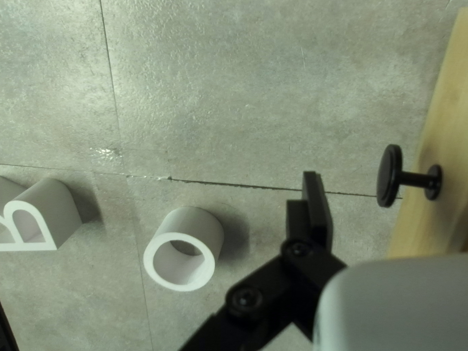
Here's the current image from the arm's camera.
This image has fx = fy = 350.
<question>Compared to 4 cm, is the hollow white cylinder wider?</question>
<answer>Yes.</answer>
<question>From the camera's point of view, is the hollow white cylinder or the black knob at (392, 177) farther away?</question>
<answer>hollow white cylinder</answer>
